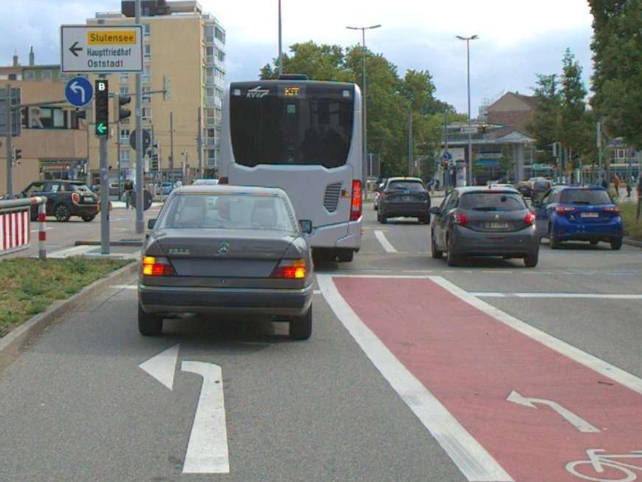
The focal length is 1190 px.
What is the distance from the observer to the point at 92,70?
2401cm

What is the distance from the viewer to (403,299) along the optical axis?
1588 centimetres

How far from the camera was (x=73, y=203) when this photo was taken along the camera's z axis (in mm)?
42141

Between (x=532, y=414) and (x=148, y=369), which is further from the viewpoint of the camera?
(x=148, y=369)

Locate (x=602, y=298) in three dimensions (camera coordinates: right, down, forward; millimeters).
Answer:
(3724, 718, 16223)

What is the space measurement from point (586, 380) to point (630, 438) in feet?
5.79

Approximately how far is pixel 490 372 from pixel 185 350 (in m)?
2.67

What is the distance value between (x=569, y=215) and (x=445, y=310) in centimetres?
1505

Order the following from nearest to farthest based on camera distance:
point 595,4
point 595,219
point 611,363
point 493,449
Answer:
point 493,449, point 611,363, point 595,219, point 595,4

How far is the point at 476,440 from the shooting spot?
7.30 meters

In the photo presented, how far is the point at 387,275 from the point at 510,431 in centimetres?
1234

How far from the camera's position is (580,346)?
11519mm

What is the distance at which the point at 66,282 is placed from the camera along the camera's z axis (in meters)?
16.2

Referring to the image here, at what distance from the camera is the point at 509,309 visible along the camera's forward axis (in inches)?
583

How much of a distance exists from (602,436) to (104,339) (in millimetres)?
5174

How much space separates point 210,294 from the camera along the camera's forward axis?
10419mm

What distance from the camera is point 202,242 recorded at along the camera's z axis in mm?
10397

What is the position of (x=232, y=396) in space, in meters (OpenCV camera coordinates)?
(-0.63, 1.04, 8.45)

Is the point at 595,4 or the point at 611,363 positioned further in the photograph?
the point at 595,4

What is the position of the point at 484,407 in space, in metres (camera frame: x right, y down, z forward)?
(1.12, 1.09, 8.38)

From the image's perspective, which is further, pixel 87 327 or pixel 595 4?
pixel 595 4

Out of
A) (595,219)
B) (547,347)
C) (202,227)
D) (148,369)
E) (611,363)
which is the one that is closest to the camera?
(148,369)

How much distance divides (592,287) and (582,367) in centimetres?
783
